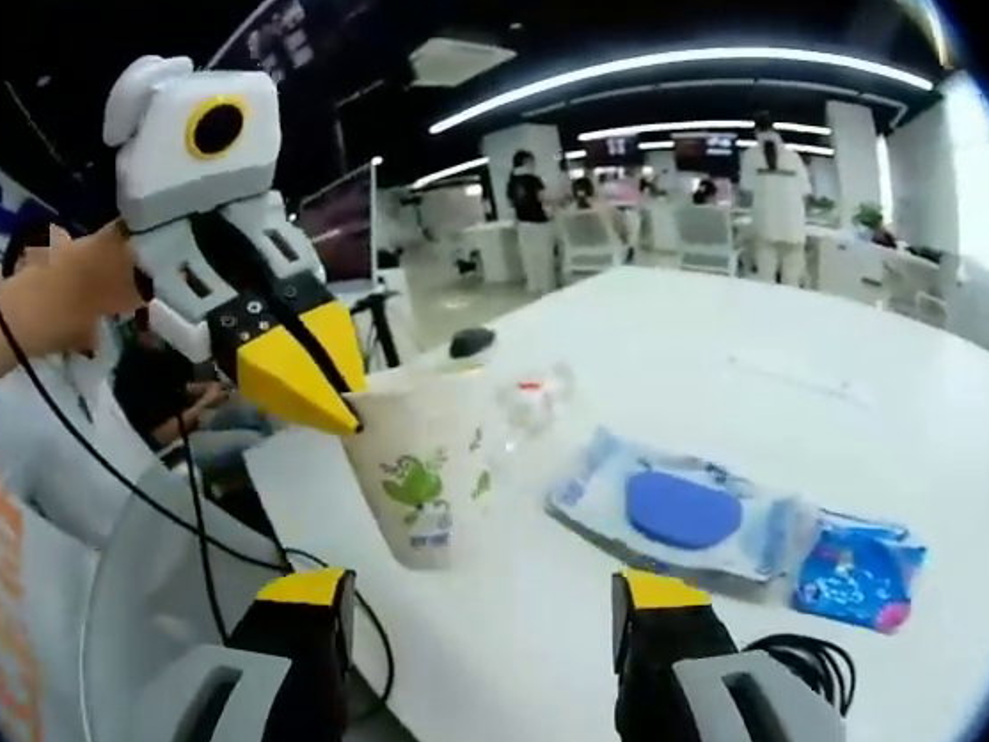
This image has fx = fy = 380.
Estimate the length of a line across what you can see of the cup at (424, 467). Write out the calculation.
Real size ≈ 4.9 cm
Opposite edges: (354, 469), (484, 467)
Size in the image = sqrt((484 - 354)^2 + (469 - 467)^2) = 130 px
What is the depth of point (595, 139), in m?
2.831
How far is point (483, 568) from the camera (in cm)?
27.9
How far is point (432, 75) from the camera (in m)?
2.402
